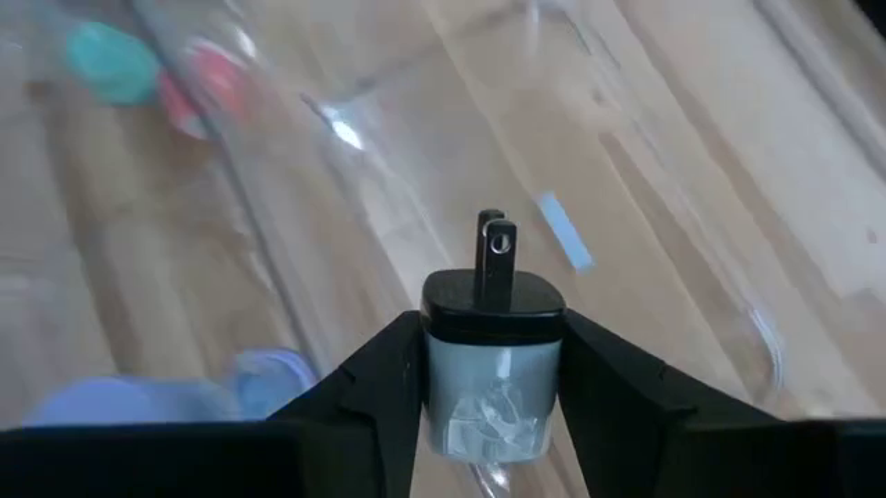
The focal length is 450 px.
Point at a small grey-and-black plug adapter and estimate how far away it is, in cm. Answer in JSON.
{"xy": [492, 363], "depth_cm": 8.8}
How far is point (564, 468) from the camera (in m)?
0.196
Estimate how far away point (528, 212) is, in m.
0.218
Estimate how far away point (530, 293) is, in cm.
9.6
